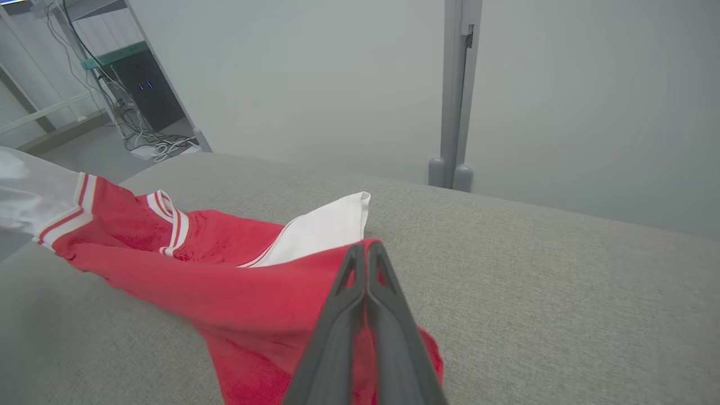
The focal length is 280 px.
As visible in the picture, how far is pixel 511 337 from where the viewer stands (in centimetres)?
20.4

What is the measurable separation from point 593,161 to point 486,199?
304 mm

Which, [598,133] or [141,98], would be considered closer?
[598,133]

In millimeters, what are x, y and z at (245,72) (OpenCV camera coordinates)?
(-326, -433, 790)

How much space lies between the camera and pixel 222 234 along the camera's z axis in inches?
12.26

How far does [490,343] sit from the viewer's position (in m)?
0.20

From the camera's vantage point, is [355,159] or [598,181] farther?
[355,159]

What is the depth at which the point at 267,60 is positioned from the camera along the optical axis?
2.382ft

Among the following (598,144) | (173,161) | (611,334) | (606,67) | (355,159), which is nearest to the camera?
(611,334)

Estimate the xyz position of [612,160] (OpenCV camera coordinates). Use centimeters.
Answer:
(43.4, -11.0, 46.6)

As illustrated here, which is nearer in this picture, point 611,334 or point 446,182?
point 611,334

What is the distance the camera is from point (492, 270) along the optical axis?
252 millimetres

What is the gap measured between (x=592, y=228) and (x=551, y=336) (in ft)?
0.50

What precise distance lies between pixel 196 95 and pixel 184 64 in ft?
0.33

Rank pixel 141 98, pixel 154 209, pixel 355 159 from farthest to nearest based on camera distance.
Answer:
pixel 141 98
pixel 355 159
pixel 154 209

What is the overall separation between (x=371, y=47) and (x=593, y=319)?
59.3 centimetres

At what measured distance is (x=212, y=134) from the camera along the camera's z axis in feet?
3.52

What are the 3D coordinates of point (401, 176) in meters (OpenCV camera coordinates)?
(0.112, -0.126, 0.749)

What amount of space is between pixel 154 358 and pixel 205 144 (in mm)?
1105

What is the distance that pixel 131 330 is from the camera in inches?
10.17

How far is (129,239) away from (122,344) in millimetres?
114

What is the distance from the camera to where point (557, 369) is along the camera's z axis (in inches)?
7.25

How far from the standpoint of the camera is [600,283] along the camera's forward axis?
0.756 ft
